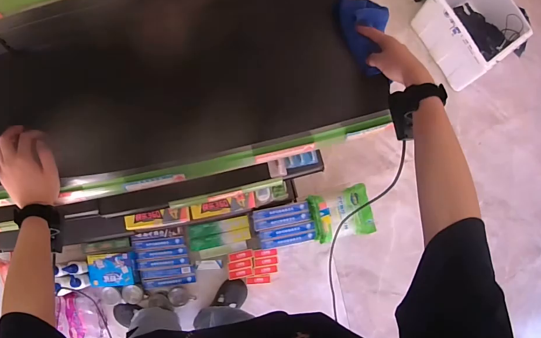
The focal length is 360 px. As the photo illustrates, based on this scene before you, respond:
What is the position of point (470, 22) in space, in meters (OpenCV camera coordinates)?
(1.184, -0.759, 1.705)

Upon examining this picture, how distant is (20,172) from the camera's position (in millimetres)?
396

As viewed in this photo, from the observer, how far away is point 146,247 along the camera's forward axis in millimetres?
1269

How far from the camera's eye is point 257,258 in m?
1.323

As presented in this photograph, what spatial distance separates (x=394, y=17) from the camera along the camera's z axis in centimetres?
174.6

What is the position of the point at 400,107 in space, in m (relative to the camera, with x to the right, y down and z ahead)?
(0.181, -0.078, 0.468)

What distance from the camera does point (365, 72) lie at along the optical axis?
0.542 metres

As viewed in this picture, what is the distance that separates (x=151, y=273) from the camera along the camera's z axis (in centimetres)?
125.6

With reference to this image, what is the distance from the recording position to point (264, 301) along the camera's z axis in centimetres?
131.5

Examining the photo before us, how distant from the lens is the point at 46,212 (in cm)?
40.3

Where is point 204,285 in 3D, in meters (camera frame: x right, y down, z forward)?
(-0.230, 0.437, 1.277)

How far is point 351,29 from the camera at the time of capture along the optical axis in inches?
20.97

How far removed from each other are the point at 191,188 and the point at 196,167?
0.388 metres

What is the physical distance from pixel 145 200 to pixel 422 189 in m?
0.675
